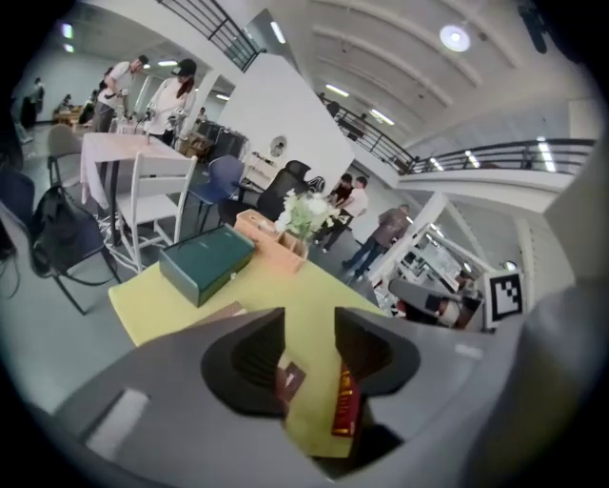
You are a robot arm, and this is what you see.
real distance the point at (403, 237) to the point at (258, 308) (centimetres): 312.0
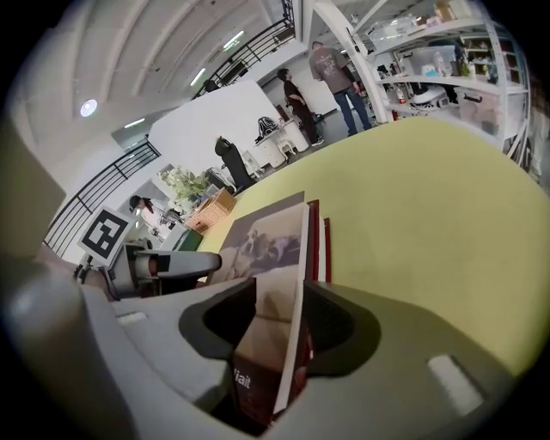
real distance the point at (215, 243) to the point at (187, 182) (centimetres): 30.4
